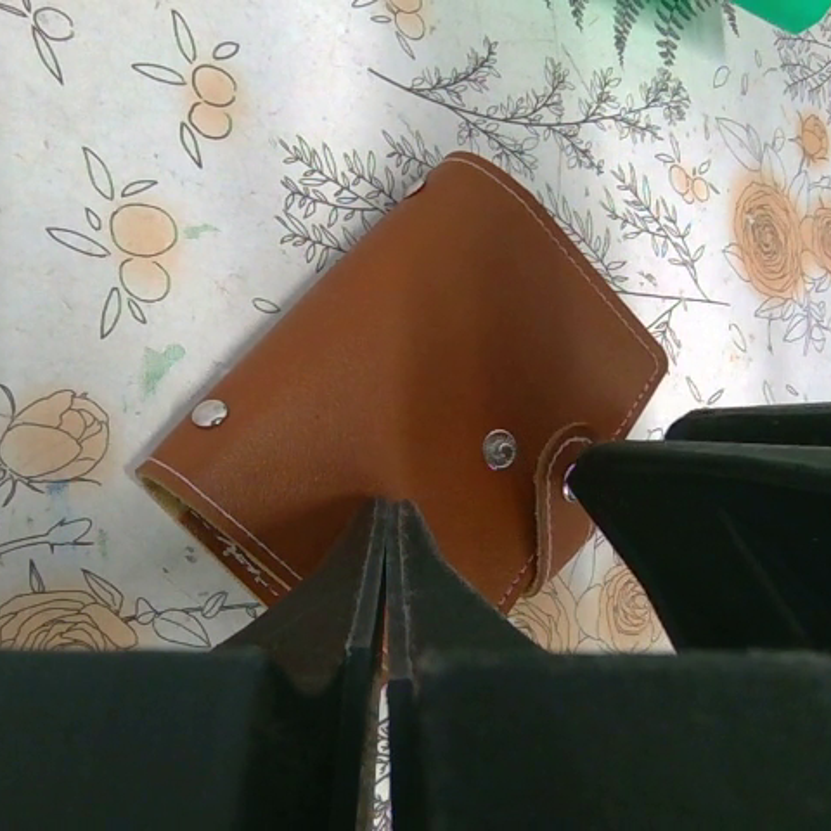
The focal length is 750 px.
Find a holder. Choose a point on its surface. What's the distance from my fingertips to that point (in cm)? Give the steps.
Where the fingertips would meet: at (389, 517), depth ≈ 14.9 cm
Holder: at (407, 371), depth ≈ 15.6 cm
Forward = object depth - fingertip depth = 15.6 - 14.9 = 0.7 cm
Right of the fingertips ≈ 0.4 cm
Down from the fingertips ≈ -3.0 cm
Straight-line distance = √(forward² + right² + down²) = √(0.7² + 0.4² + (-3.0)²) = 3.1 cm
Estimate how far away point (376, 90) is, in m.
0.178
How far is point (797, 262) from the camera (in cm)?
26.6
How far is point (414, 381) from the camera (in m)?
0.156
